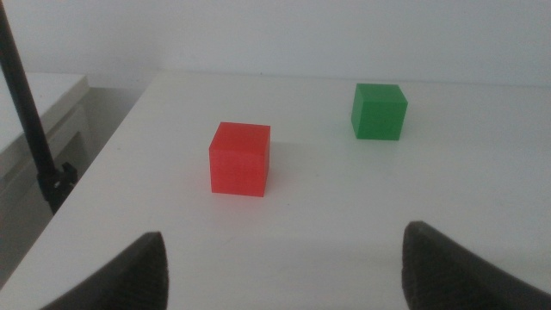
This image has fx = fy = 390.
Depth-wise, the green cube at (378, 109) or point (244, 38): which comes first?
The green cube at (378, 109)
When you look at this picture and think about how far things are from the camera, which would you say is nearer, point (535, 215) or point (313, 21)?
Point (535, 215)
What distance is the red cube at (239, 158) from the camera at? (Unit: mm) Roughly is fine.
357 mm
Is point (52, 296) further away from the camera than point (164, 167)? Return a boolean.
False
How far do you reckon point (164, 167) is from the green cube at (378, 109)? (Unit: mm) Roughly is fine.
250 mm
